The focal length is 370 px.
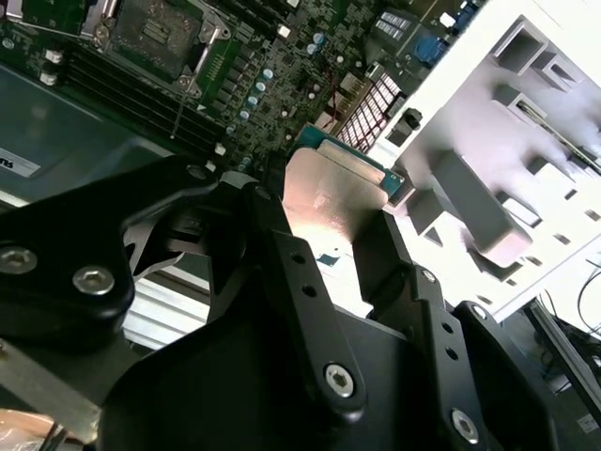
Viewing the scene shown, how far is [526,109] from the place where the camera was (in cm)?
32.2

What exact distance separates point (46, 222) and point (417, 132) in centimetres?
16.7

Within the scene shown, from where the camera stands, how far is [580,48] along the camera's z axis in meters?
0.314

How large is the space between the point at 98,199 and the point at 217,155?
0.273 meters

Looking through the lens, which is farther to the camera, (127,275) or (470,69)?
(470,69)

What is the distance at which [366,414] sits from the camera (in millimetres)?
66

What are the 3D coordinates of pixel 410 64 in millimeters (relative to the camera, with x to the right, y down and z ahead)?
(62, -88, 206)

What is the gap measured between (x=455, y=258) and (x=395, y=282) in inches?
14.29

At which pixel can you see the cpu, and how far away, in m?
(334, 192), 0.146 m

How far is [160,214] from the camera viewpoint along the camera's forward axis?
90mm

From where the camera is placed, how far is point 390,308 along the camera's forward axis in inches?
4.52

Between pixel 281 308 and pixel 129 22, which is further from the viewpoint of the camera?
pixel 129 22

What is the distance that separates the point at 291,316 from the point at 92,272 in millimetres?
36

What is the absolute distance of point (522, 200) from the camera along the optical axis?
39.7 cm

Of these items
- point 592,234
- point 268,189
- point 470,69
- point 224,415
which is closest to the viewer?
point 224,415

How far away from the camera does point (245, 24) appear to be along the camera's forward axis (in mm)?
294

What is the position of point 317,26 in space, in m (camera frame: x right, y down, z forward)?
(0.015, -0.156, 0.294)

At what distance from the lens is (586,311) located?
1503 mm
